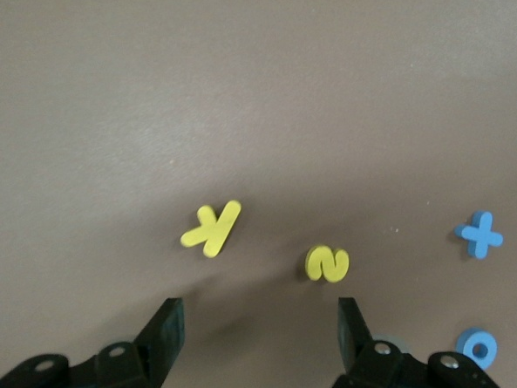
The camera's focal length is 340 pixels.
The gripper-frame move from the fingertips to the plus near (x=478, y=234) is 13.6 cm to the right, 2.5 cm up and 5.2 cm forward.
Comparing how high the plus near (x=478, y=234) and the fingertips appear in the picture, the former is higher.
